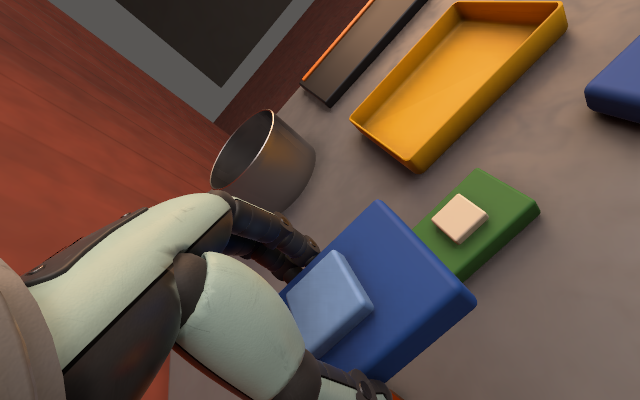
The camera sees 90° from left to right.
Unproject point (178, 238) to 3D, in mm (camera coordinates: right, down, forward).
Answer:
(-35, 9, 78)

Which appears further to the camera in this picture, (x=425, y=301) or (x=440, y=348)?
(x=440, y=348)

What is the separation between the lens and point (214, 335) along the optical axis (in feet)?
0.23

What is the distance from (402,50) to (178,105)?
5.630 feet

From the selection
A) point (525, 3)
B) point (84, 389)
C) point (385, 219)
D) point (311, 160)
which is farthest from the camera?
point (311, 160)

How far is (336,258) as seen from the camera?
0.14 meters

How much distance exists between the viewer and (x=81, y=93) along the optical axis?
1.10 meters

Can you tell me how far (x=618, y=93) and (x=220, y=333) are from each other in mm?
293

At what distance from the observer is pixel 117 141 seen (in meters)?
1.03

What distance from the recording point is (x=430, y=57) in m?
0.43

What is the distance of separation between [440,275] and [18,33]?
5.195ft

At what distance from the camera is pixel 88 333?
0.164 feet

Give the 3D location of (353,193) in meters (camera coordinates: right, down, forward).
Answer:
(0.042, -0.008, 0.400)

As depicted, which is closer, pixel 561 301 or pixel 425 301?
pixel 425 301

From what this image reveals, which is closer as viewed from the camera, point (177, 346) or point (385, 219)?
point (177, 346)

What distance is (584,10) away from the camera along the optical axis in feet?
1.01

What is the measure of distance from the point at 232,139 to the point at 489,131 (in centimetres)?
39.8

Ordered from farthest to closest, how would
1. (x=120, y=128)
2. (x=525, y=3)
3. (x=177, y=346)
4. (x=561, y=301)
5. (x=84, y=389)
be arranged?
(x=120, y=128)
(x=525, y=3)
(x=561, y=301)
(x=177, y=346)
(x=84, y=389)

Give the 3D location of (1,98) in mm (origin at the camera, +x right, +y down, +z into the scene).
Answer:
(-773, -246, 776)

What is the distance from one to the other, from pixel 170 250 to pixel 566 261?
248 millimetres

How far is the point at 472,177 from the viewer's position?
274 millimetres

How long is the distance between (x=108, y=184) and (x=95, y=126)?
30.3 cm

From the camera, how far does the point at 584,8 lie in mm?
308
